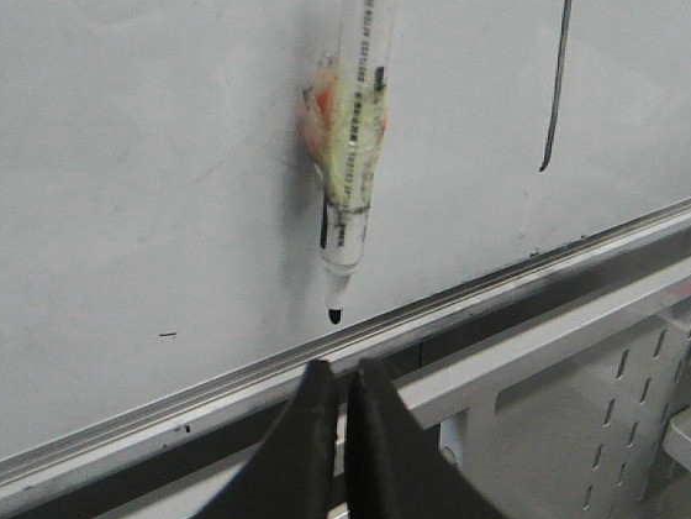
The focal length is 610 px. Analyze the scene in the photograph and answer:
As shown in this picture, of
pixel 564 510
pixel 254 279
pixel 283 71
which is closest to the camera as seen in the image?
pixel 283 71

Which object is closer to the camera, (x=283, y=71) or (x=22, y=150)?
(x=22, y=150)

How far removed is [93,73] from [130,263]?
2.21 inches

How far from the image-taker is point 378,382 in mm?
102

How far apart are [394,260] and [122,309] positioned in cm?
10.4

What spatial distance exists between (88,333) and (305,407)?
0.382 feet

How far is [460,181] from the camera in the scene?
24.1 centimetres

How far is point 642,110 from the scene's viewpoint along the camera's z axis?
285 mm

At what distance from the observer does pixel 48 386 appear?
0.186 m

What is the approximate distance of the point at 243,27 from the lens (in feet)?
0.555

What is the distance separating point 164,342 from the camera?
0.201 metres

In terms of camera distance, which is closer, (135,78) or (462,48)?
(135,78)

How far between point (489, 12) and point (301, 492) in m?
0.190

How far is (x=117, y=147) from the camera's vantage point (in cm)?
16.6

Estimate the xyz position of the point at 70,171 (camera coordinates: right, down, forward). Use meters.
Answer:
(-0.073, -0.024, 0.162)

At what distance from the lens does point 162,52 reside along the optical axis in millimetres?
161

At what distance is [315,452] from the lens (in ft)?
0.266

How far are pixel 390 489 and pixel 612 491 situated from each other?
0.482 m

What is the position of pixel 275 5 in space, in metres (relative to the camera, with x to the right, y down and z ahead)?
(-0.020, -0.072, 0.171)

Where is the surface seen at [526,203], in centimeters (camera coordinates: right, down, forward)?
(8.0, -2.5, 26.9)

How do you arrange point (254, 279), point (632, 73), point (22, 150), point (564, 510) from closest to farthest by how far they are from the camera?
1. point (22, 150)
2. point (254, 279)
3. point (632, 73)
4. point (564, 510)

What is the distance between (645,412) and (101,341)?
409mm

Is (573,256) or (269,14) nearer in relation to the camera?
(269,14)
